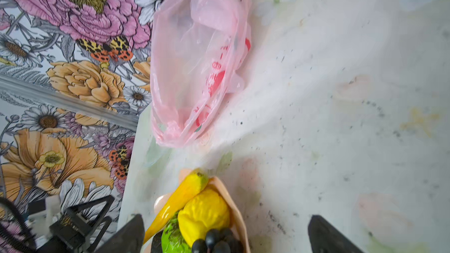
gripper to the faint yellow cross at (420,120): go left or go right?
right
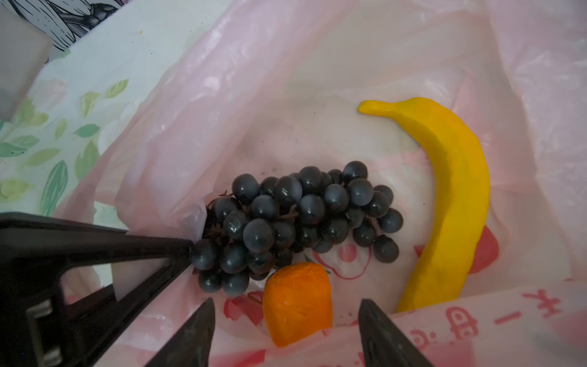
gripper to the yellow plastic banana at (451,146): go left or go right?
right
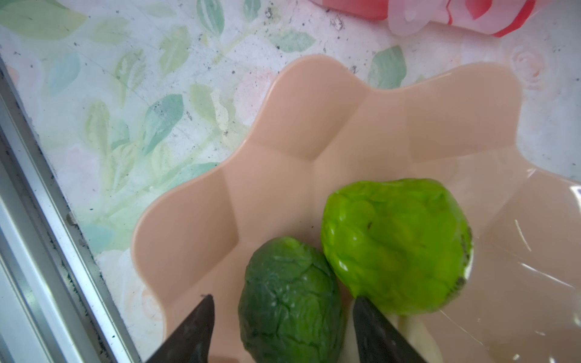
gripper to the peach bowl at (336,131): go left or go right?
right
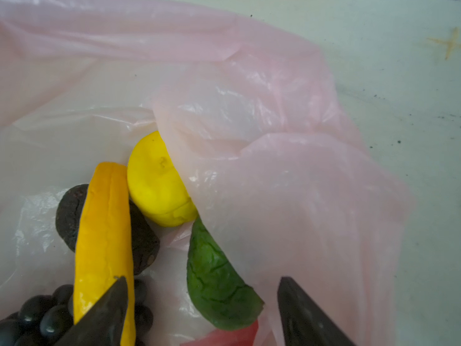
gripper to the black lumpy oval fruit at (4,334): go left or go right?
left
